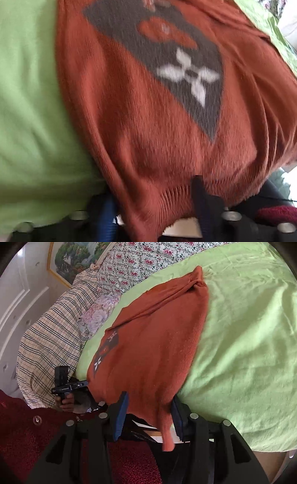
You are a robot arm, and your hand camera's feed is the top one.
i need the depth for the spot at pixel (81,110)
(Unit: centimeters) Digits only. 11
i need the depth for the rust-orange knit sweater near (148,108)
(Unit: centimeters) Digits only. 13
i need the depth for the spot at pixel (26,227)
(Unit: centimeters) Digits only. 7
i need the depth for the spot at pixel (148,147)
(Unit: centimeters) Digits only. 12
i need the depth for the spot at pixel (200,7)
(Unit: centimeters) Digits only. 28
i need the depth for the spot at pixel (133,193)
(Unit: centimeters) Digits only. 11
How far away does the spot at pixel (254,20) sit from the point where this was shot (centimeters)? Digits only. 56
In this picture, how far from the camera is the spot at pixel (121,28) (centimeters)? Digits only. 15
